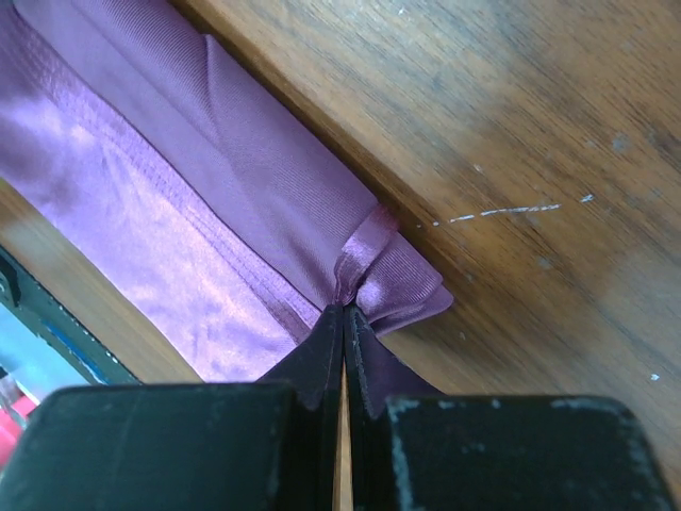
- Compute the depth of point (185, 91) in camera coordinates.
(A) 32 millimetres
(B) 122 millimetres
(C) 16 millimetres
(D) 62 millimetres
- (B)
- Could you estimate how far point (485, 86) is from the camera?
(A) 151 millimetres
(B) 90 millimetres
- (B)
- Depth estimate for point (341, 118), please.
(A) 326 millimetres
(B) 192 millimetres
(C) 67 millimetres
(D) 113 millimetres
- (D)
- How far away does point (612, 191) sit from the point where this was shot?
(A) 60 millimetres
(B) 130 millimetres
(C) 40 millimetres
(D) 88 millimetres
- (D)
